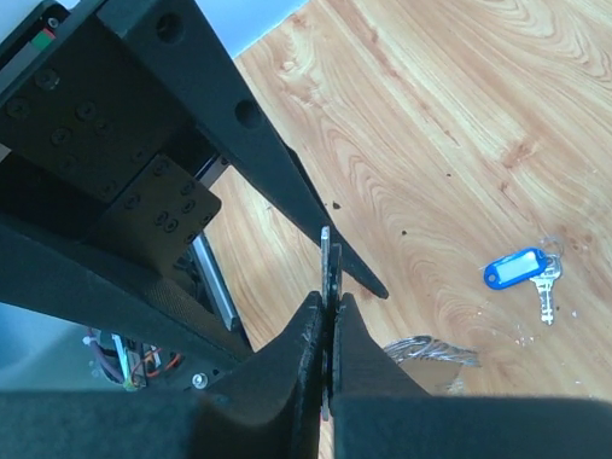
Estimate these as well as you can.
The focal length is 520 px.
Q: Camera-to-point at (5,193) range, in centimetres? Number only.
A: 15.3
Q: Along the viewing direction, how far away is the point at (328,74), in centimetres? Number only.
A: 54.8
Q: Which object has the greater depth, the point at (46,284) or the point at (476,144)?
A: point at (476,144)
Q: am i right that the point at (18,319) is further from camera than the point at (446,218)
Return a boolean.
A: True
Q: Camera-to-point at (356,0) range, in centimetres? Number only.
A: 57.1
